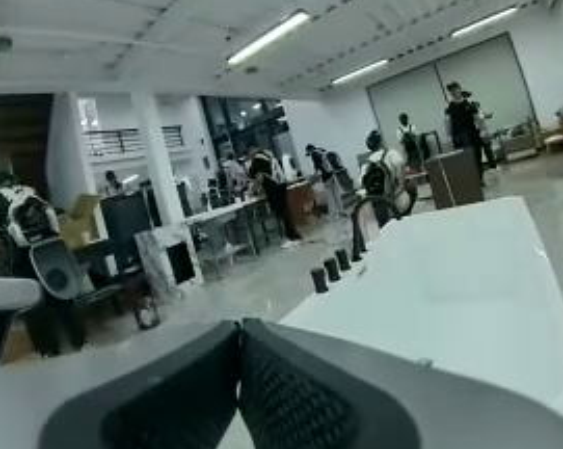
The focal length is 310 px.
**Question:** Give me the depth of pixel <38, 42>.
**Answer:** 2271 mm.

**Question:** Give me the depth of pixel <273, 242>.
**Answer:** 5244 mm.

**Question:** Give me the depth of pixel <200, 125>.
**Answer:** 5000 mm.

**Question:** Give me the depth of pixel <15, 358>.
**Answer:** 2214 mm.

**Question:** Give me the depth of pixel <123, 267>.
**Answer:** 3616 mm.

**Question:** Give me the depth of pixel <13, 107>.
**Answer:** 2952 mm.

